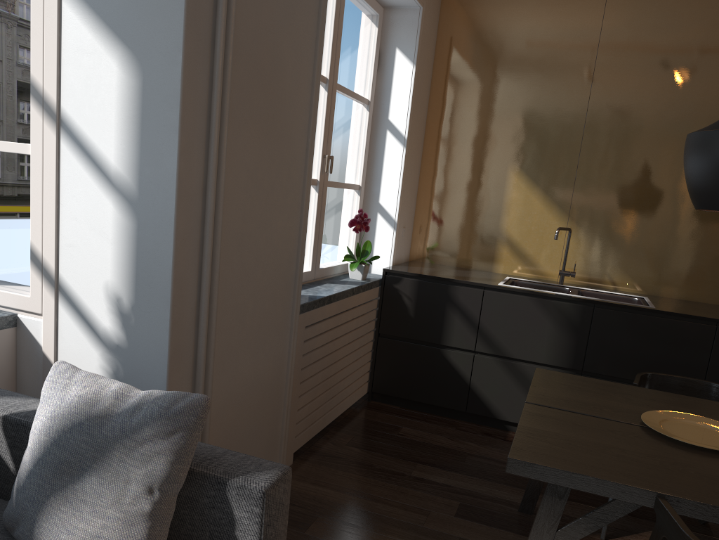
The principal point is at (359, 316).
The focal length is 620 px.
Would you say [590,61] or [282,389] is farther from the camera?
[590,61]

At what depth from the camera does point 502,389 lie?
3788 millimetres

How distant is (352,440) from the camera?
3440 mm

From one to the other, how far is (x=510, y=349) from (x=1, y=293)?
8.80ft

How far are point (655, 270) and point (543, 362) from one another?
1.07 m

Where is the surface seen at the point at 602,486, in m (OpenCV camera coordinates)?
(0.64, 0.45, 1.65)

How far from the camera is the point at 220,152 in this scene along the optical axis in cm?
200

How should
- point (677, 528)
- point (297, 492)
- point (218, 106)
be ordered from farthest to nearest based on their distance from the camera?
point (297, 492)
point (218, 106)
point (677, 528)

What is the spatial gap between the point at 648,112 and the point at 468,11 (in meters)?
1.35

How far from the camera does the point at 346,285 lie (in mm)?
3550

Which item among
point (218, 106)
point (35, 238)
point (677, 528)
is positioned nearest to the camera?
point (677, 528)

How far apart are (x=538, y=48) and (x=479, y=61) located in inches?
15.0

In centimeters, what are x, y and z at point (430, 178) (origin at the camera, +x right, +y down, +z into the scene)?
(51, -99, 444)

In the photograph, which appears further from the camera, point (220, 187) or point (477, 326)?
point (477, 326)

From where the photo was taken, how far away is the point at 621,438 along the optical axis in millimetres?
1970

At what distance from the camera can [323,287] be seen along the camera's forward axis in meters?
3.39

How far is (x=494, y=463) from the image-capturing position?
3.35 metres

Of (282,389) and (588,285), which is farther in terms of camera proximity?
(588,285)

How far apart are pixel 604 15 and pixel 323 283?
2476mm

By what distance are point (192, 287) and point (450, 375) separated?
2.22 meters

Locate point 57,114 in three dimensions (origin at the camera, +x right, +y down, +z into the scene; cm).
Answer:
(-95, -64, 196)

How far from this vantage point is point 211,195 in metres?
1.98

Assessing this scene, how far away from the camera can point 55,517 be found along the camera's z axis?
4.56 ft
